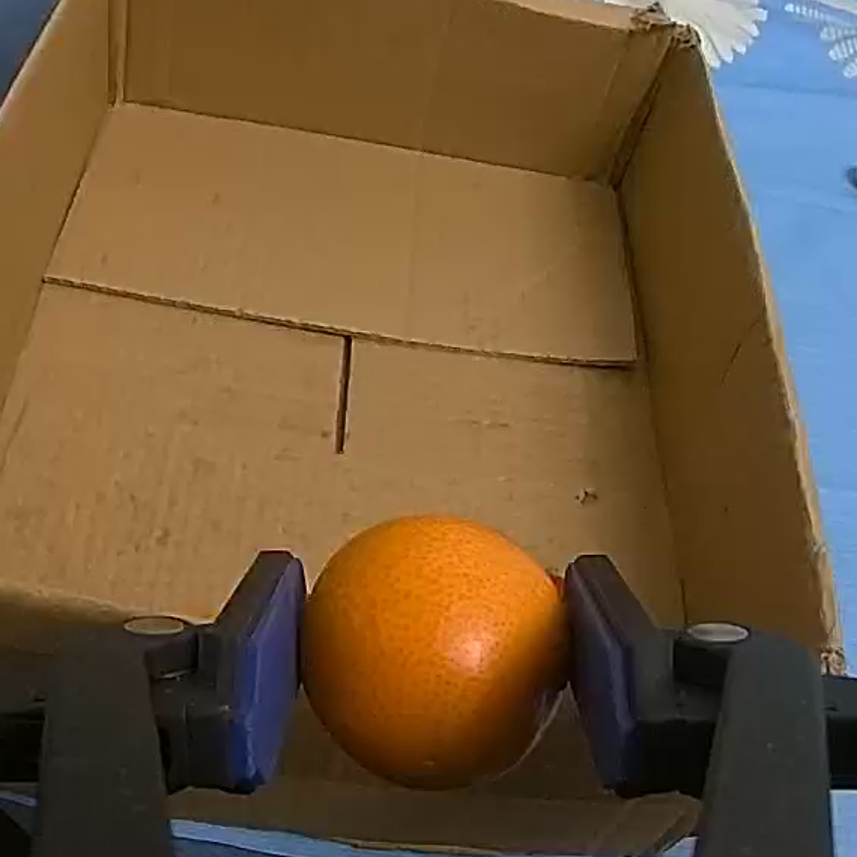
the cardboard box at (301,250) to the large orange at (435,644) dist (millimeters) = 391
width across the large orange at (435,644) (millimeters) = 32
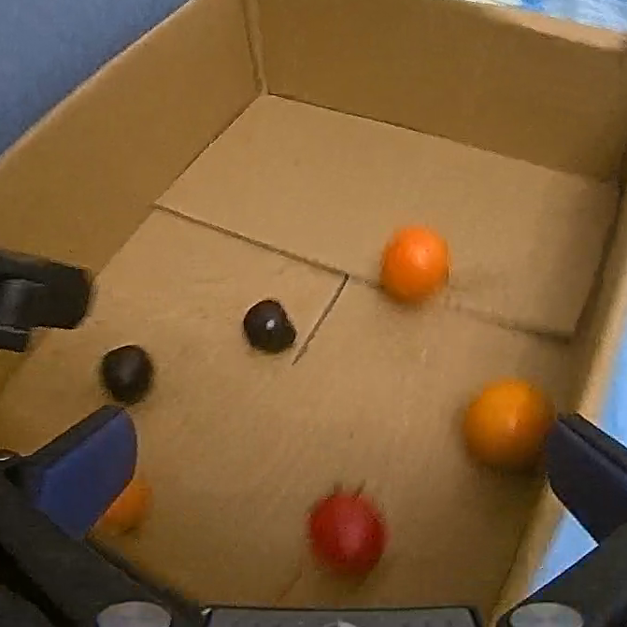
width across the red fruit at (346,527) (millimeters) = 30
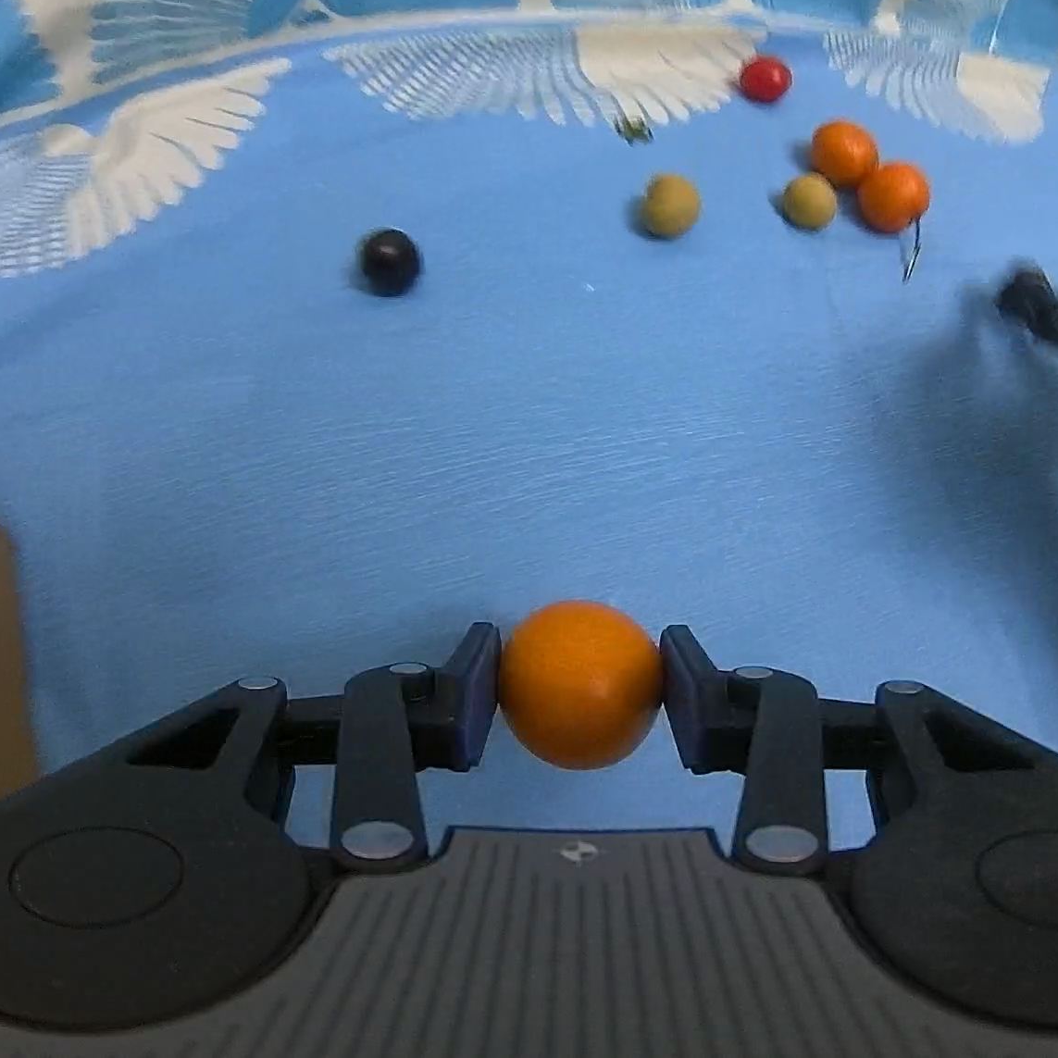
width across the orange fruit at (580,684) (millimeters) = 32
